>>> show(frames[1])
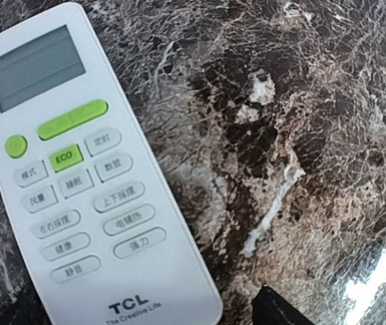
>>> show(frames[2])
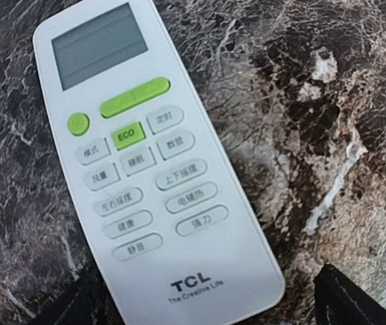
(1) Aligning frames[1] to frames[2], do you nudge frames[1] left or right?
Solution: Right.
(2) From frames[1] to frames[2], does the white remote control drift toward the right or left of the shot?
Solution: Right.
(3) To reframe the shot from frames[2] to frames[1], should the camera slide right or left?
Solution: Right.
